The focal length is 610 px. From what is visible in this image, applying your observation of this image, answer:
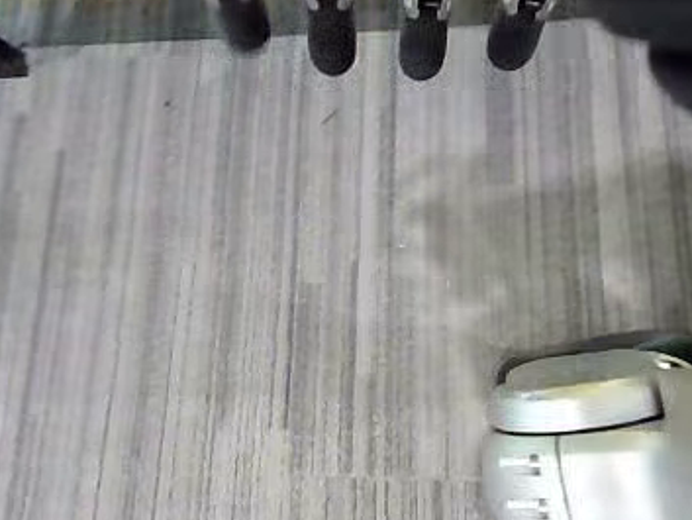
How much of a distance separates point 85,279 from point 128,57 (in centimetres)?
26.5

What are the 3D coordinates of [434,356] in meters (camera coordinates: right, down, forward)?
(0.084, 0.091, 0.583)

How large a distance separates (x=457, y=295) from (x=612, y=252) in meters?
0.149

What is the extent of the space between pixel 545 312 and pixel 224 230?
0.337m

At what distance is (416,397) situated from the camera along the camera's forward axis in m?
0.580

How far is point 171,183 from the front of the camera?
2.244 feet

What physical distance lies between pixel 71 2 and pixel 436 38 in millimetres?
745

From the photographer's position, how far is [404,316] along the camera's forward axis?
0.596 m

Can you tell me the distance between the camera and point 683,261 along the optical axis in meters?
0.549

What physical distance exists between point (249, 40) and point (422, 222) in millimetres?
472

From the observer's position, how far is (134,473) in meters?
0.626

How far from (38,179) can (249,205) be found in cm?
26.0

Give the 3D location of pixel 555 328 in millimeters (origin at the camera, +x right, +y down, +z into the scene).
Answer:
(194, 63, 564)

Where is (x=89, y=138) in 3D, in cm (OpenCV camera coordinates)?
(-29.6, -14.1, 71.5)

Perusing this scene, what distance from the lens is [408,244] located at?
60.8 centimetres

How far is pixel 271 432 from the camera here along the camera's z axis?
604 mm

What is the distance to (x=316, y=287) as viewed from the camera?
2.037ft

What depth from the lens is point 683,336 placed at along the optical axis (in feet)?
1.749
